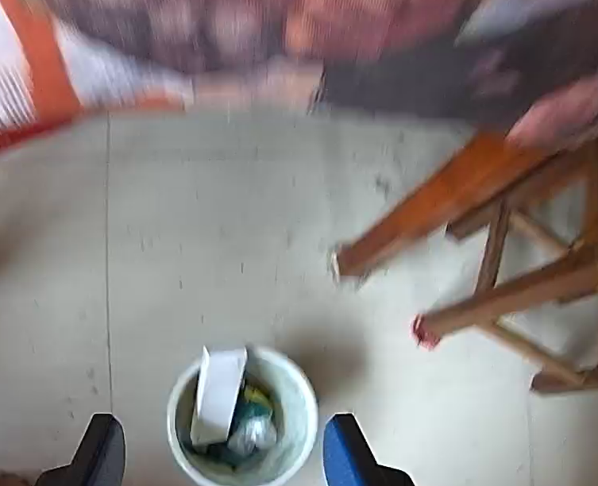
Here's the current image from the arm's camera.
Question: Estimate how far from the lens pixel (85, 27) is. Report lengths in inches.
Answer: Depth: 7.1 inches.

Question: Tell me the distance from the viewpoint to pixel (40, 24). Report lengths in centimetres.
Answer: Somewhere near 17.1 centimetres.

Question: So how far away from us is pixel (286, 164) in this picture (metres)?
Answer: 0.885 metres or so.

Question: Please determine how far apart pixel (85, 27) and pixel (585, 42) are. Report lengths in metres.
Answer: roughly 0.253 metres

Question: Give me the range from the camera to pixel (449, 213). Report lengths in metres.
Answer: About 0.558 metres from the camera.

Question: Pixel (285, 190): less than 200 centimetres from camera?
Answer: yes

